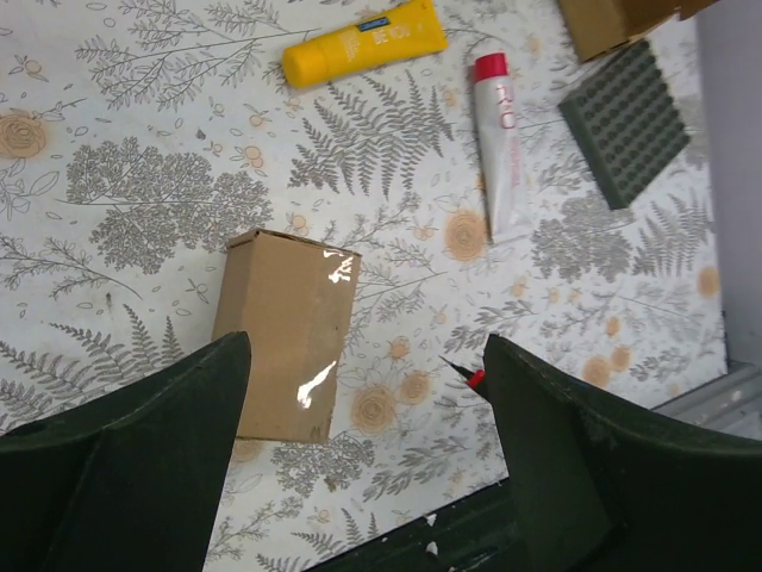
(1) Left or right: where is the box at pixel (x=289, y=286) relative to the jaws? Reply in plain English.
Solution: In this image, the box at pixel (x=289, y=286) sits on the gripper's left.
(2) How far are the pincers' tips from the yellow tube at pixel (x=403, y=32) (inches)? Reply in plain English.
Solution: The Euclidean distance from the gripper fingertips to the yellow tube at pixel (x=403, y=32) is 12.3 in.
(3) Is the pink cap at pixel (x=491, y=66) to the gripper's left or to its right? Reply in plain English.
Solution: To grasp the pink cap at pixel (x=491, y=66), the jaws have to slide right.
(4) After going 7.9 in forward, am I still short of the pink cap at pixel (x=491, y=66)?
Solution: yes
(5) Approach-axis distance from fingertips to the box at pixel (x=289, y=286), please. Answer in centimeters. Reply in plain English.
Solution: In the pointing direction, the distance still to close between the jaws and the box at pixel (x=289, y=286) is 8.0 cm.
